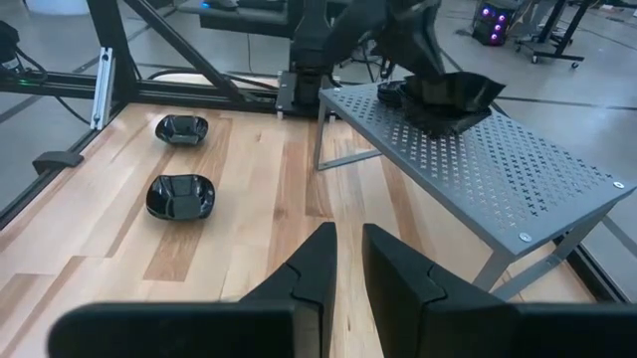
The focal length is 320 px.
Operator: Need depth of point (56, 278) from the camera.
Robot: 344 mm
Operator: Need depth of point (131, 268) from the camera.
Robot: 364 mm
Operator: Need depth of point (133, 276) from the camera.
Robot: 356 mm
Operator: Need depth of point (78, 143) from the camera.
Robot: 533 mm
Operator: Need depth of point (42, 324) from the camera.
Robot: 307 mm
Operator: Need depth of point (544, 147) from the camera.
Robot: 389 mm
